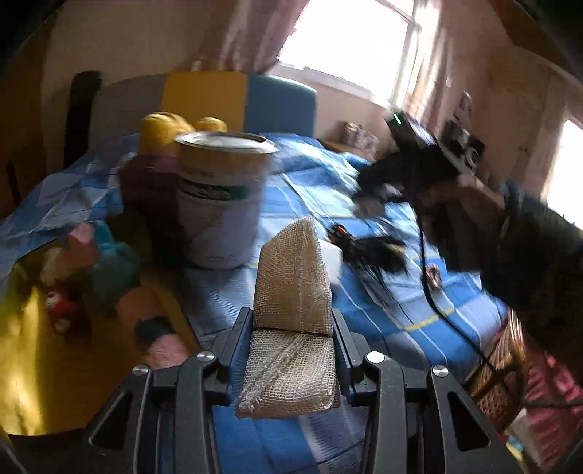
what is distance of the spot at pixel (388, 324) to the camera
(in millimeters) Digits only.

275

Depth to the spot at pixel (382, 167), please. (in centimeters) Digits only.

23.2

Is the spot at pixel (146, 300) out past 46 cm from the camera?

no

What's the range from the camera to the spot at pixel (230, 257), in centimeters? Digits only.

29.4

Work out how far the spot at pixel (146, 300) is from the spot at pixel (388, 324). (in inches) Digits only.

11.6

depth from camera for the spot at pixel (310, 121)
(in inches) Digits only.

38.8

